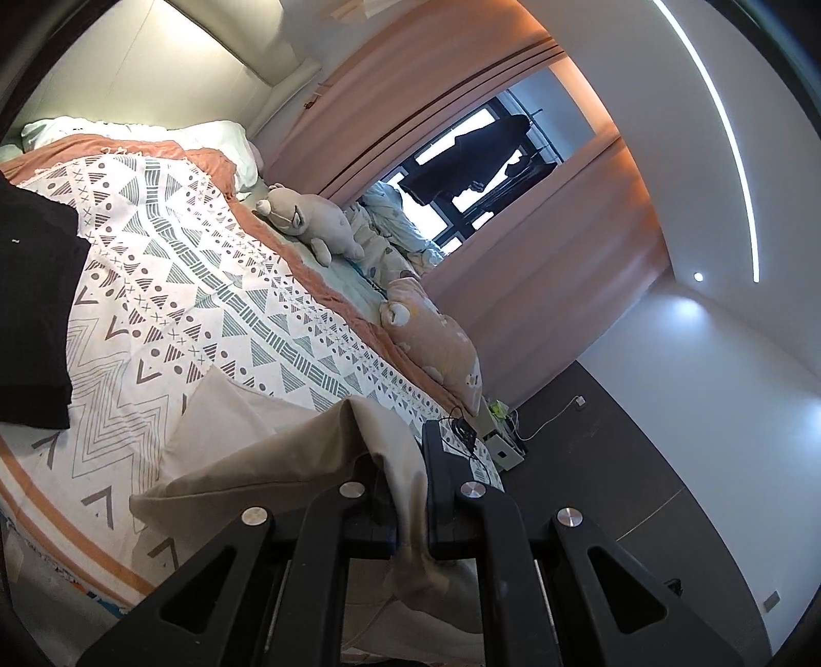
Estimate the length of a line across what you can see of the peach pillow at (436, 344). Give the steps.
True size ≈ 65.7 cm
Edges: (386, 292), (481, 392)
Apparent size = √((481 − 386)² + (392 − 292)²) = 138 px
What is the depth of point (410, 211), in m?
2.413
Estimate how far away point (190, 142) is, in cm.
71.8
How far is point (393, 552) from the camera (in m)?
0.068
